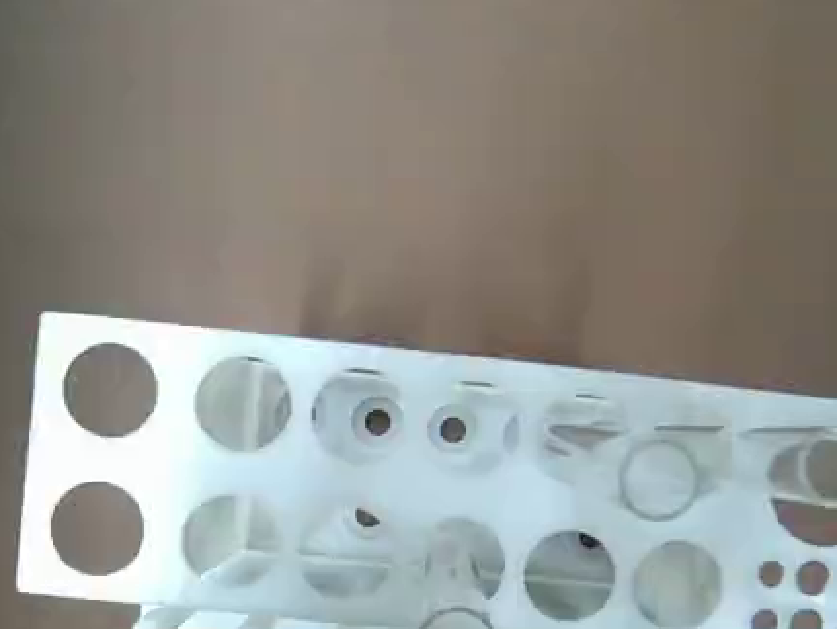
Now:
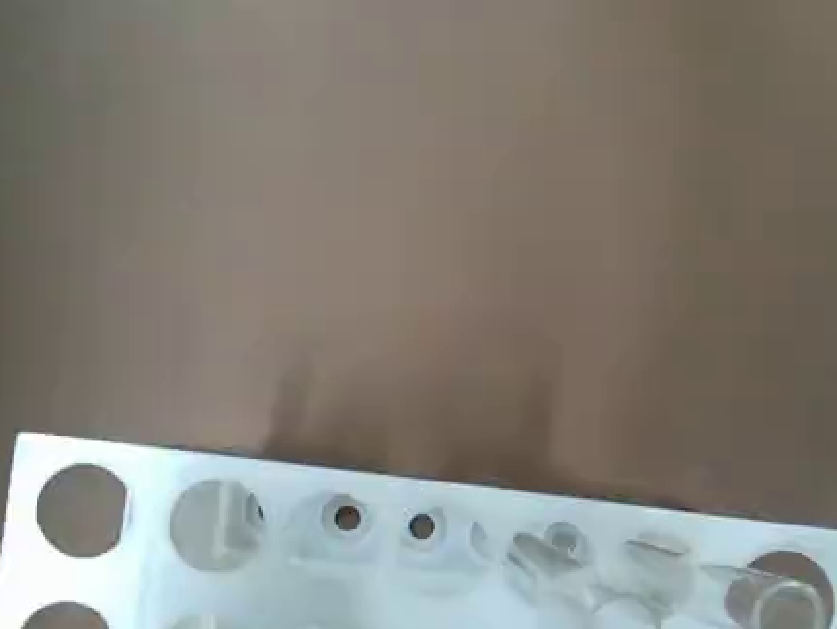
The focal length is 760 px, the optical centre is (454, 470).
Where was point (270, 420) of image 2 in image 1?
[298, 315]
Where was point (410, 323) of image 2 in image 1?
[439, 210]
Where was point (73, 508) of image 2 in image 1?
[105, 408]
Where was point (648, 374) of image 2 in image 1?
[690, 260]
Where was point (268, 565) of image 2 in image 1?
[296, 444]
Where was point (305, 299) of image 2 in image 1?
[330, 188]
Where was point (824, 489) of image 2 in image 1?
out of view
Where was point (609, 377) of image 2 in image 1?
[648, 265]
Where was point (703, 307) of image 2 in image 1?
[749, 187]
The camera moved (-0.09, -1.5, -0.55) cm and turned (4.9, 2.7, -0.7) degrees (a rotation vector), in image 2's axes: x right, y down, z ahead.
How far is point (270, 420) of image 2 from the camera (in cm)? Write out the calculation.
Same point in image 1: (298, 315)
Lens distortion: small
Without the rotation = (298, 315) rotated by (-4.9, -2.7, 0.7) degrees = (264, 378)
Disparity in y = 378 − 420 = -42 px
Pixels from centre = 378 − 470 = -92 px
Depth = (focal length × move down − pixels from centre × move ahead) / disparity = (760 × (-1.5) − (-92) × (-0.55)) / (-42) = (-1140 − 50.6) / (-42) = -1190.6 / (-42) = 28.3 cm
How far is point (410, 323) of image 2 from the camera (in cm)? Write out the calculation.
Same point in image 1: (439, 210)
Lens distortion: small
Without the rotation = (439, 210) rotated by (-4.9, -2.7, 0.7) degrees = (407, 280)
Disparity in y = 280 − 323 = -43 px
Pixels from centre = 280 − 470 = -190 px
Depth = (focal length × move down − pixels from centre × move ahead) / disparity = (760 × (-1.5) − (-190) × (-0.55)) / (-43) = (-1140 − 104.5) / (-43) = -1244.5 / (-43) = 28.9 cm
